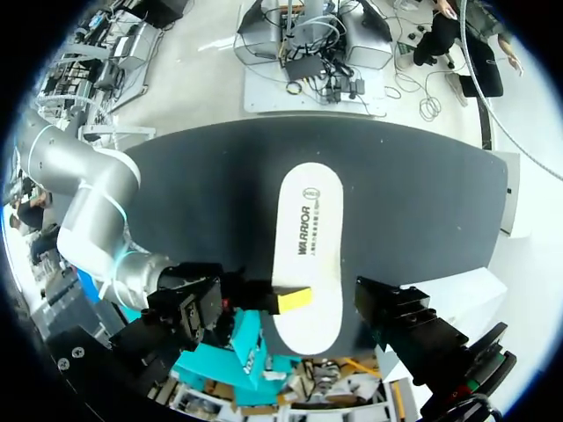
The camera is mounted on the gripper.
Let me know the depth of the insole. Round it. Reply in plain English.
Maybe 19 cm.
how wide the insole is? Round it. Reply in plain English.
Looks like 7 cm.
